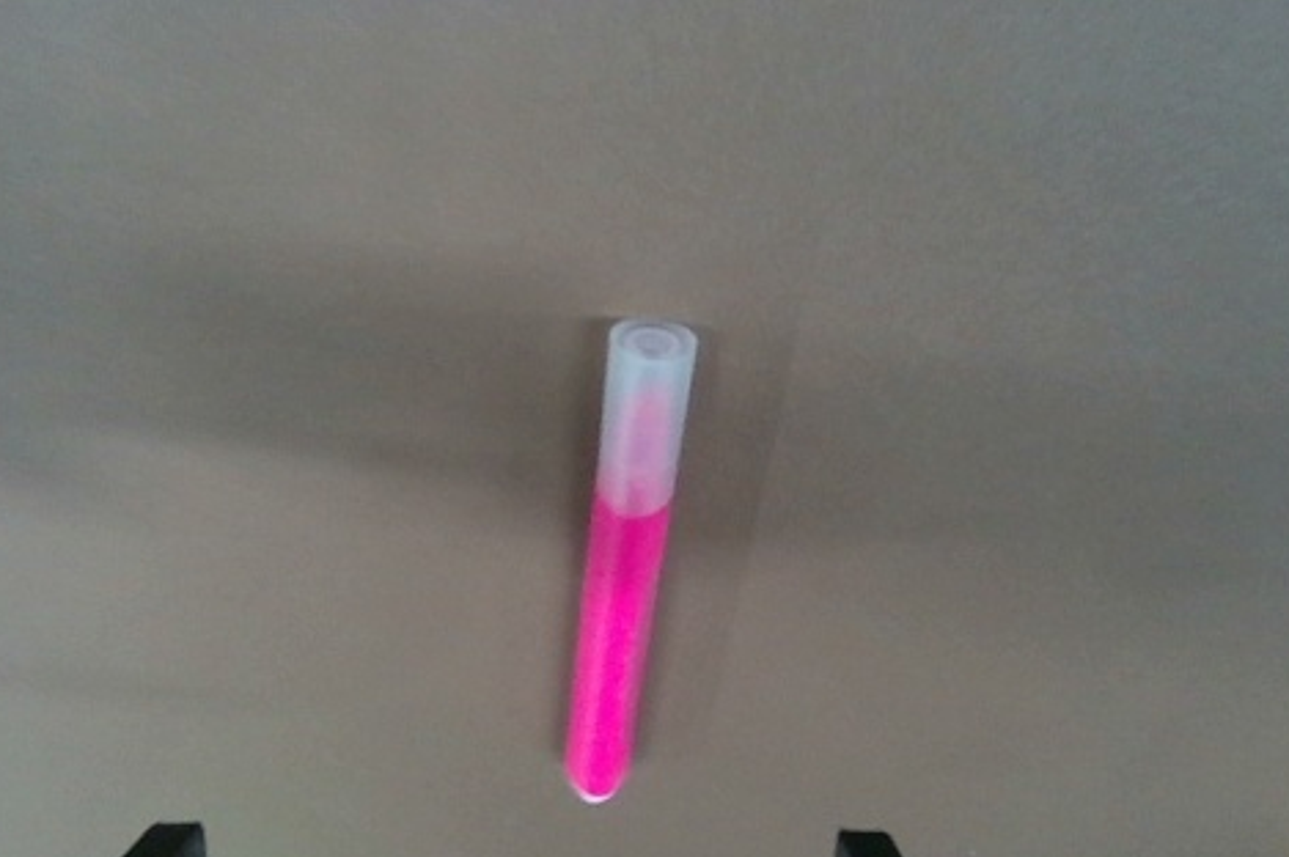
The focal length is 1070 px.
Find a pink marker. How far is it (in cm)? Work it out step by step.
Pixel: (622, 608)
Endpoints: (587, 557), (664, 568)
Span in the image = √((664 − 587)² + (568 − 557)²) = 78 px
Physical span ≈ 1.6 cm
Depth = focal length × physical span / span in the image = 1070 × 1.6 / 78 = 21.9 cm
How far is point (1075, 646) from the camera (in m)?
0.234
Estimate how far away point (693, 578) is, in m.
0.228
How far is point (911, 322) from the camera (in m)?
0.185
